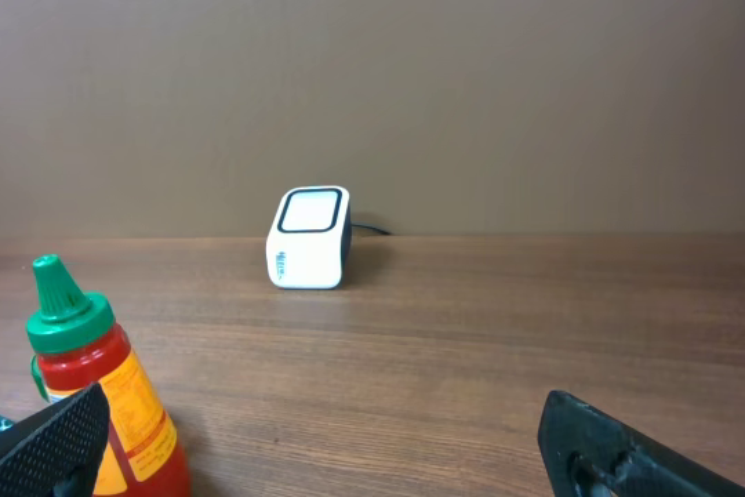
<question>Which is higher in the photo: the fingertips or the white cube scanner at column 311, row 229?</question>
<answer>the white cube scanner at column 311, row 229</answer>
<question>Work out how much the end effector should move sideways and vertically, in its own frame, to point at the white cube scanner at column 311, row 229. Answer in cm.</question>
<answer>left by 1.8 cm and down by 12.7 cm</answer>
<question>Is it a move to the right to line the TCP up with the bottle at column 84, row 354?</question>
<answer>no</answer>
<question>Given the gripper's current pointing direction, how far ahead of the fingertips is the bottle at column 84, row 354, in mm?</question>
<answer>105 mm</answer>
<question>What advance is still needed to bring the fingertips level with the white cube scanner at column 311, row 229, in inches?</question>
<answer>16.1 in</answer>
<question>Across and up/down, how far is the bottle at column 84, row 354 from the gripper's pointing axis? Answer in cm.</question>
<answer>left by 11.9 cm and down by 6.8 cm</answer>
